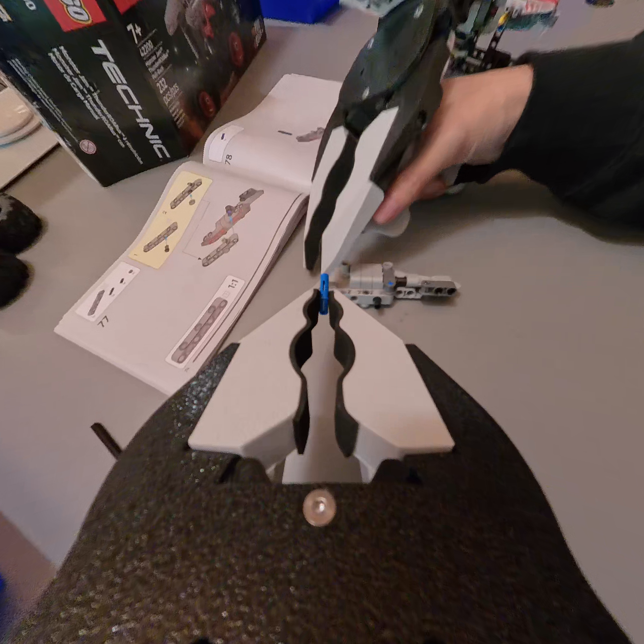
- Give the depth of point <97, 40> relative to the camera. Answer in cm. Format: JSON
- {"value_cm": 20.0}
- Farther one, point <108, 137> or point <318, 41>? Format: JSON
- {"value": "point <318, 41>"}
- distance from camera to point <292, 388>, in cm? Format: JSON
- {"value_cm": 7.9}
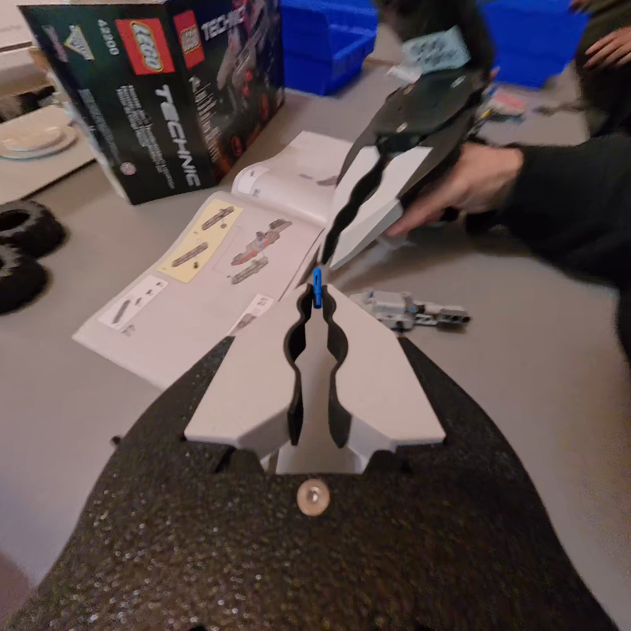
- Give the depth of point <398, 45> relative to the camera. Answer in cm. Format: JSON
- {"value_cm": 65.9}
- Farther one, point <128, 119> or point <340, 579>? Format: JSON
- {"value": "point <128, 119>"}
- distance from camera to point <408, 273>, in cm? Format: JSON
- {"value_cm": 24.8}
